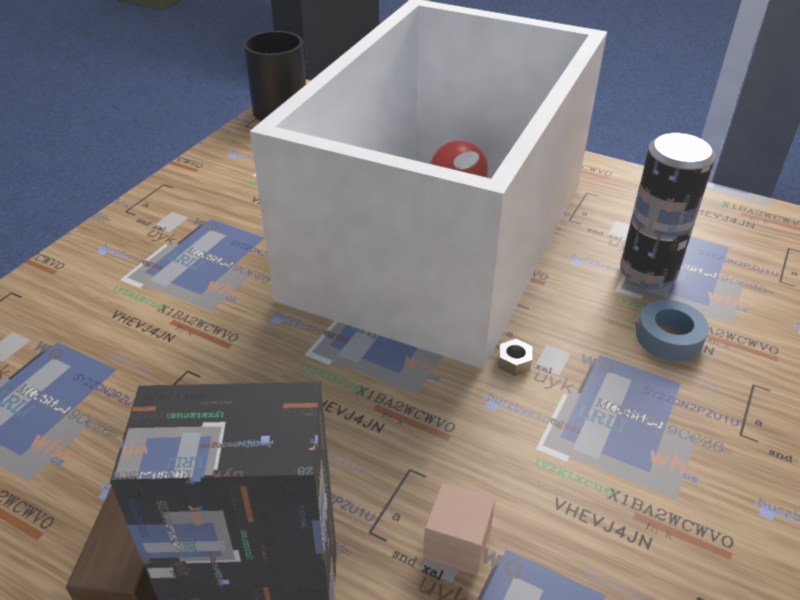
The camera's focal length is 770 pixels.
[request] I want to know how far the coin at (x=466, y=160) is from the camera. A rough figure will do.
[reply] 75cm
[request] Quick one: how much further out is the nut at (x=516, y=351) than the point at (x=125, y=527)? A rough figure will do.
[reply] 17cm
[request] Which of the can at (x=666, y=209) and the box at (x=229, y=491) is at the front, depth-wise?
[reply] the box
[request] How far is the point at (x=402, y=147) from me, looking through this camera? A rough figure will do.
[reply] 84cm
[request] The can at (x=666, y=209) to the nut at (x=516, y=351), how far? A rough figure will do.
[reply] 17cm
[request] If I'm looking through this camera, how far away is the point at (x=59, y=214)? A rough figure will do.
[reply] 220cm
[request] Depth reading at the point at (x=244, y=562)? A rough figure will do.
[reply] 40cm
